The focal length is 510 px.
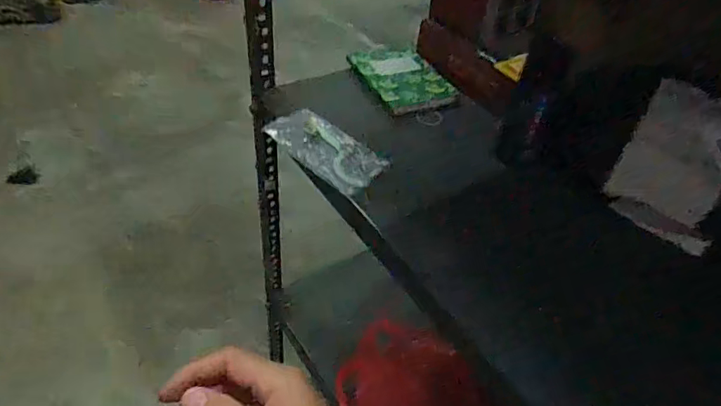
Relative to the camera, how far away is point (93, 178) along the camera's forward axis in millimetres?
2207

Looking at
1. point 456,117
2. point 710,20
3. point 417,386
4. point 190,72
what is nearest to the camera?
point 710,20

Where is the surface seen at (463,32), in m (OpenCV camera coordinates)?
(0.140, -0.231, 0.686)

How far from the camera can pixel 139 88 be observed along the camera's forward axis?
8.709ft

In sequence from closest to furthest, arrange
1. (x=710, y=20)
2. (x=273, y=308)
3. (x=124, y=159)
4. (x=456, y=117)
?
(x=710, y=20)
(x=456, y=117)
(x=273, y=308)
(x=124, y=159)

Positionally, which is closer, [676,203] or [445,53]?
[676,203]

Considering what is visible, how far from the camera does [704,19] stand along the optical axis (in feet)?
1.618

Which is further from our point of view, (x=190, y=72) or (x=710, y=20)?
(x=190, y=72)

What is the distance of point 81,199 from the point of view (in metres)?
2.075

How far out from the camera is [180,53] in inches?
105.04

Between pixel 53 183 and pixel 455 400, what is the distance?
6.518ft

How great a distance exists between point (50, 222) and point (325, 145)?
5.952 ft

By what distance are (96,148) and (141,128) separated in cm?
29.5

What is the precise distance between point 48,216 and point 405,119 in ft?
6.064

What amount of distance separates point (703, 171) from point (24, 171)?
7.521 ft

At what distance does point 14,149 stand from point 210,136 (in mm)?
925

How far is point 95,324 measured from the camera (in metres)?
1.581

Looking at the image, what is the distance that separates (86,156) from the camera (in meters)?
2.325

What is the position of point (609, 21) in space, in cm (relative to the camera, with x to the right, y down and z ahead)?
(30.3, -22.1, 61.5)

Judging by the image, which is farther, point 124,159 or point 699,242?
point 124,159

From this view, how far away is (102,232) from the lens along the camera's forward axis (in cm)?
202.3

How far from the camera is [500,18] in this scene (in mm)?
735

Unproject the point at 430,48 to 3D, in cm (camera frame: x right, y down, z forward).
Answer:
(10.1, -22.4, 73.0)
